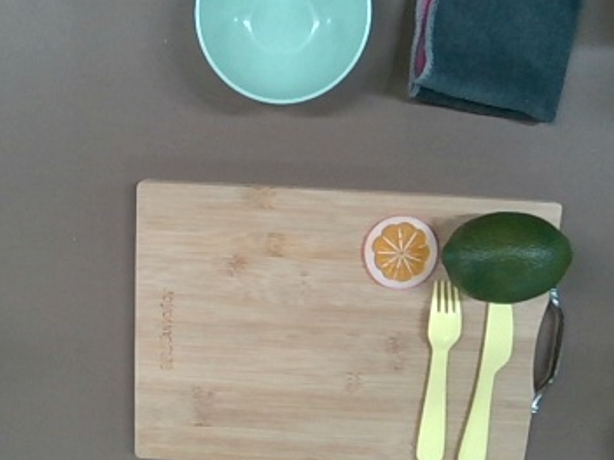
Pixel (530, 247) is how far from the camera in cm? -> Estimated at 48.3 cm.
What distance is pixel (352, 445) from the camera at in cm? -> I'd say 57.1 cm.
How far are pixel (378, 357) and pixel (352, 445) from each other in cm? -> That's roughly 8.1 cm.
What's the camera's distance to pixel (581, 217) in cm? -> 55.4 cm from the camera.
I want to know how far pixel (378, 357) is from the camera. In cm, please. -> 55.5 cm from the camera.
what depth is pixel (483, 270) at
In cm, please. -> Its depth is about 49.0 cm.
I want to know how far pixel (515, 35) is from the camera. In cm, please. -> 50.9 cm, roughly.
Range to pixel (240, 434) in cm? -> 56.4 cm.
